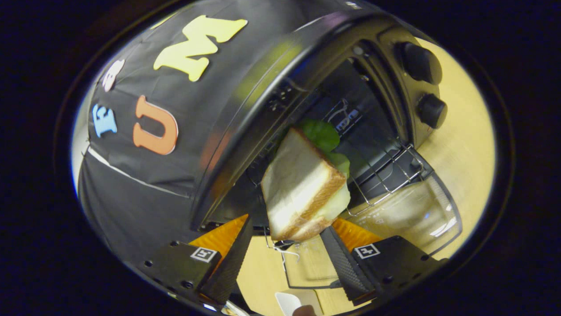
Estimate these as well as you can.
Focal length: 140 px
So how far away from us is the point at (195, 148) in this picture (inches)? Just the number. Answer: 22.3
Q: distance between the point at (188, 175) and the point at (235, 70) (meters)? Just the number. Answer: 0.616
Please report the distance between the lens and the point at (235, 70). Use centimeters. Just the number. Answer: 40.6
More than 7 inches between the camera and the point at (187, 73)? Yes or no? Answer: yes
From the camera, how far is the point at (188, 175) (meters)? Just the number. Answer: 0.643
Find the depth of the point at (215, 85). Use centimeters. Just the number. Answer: 42.9
